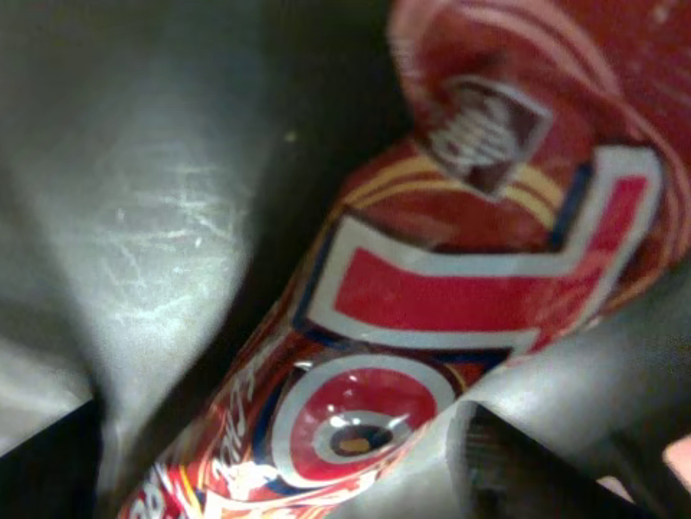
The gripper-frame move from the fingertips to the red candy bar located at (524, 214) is 2.9 centimetres to the right, 5.4 centimetres up and 2.1 centimetres back.
